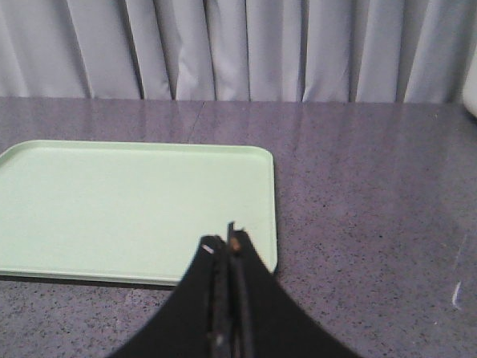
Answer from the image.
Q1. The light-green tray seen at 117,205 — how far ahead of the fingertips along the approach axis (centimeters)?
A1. About 30.0 cm.

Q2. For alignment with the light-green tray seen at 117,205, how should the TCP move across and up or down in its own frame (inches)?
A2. Left by 4.7 in, then down by 5.5 in.

